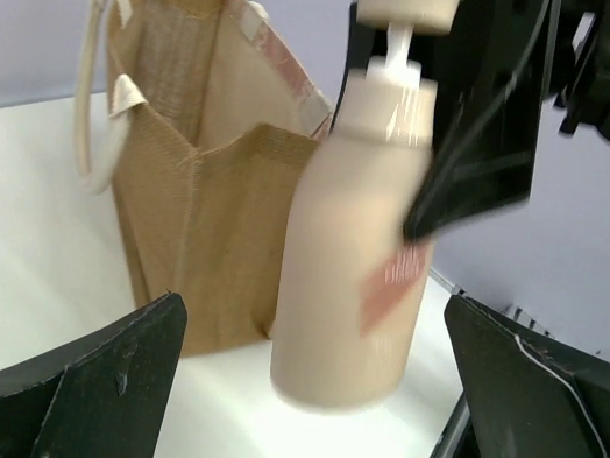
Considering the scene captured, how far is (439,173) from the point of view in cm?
19.6

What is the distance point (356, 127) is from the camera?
19.6 centimetres

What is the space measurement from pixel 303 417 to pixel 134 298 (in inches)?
8.76

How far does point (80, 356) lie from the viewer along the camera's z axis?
0.306 ft

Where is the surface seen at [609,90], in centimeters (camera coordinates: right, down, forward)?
(18.0, -8.2, 26.1)

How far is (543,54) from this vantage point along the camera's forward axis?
20.3 centimetres

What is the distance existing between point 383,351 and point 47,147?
57.7 centimetres

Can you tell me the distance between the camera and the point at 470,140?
0.651ft

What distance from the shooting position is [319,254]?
19.8 cm

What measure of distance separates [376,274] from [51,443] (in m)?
0.138

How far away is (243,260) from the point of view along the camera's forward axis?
16.66 inches

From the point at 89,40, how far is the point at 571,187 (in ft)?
2.110

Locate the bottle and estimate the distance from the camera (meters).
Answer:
(350, 268), 0.192 meters

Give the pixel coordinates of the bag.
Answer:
(200,199)

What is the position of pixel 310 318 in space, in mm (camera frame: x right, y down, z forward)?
(3, 41, 206)

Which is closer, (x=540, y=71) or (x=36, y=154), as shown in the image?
(x=540, y=71)

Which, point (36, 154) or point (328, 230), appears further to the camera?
point (36, 154)

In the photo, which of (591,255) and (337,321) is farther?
(591,255)

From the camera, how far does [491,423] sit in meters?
0.111
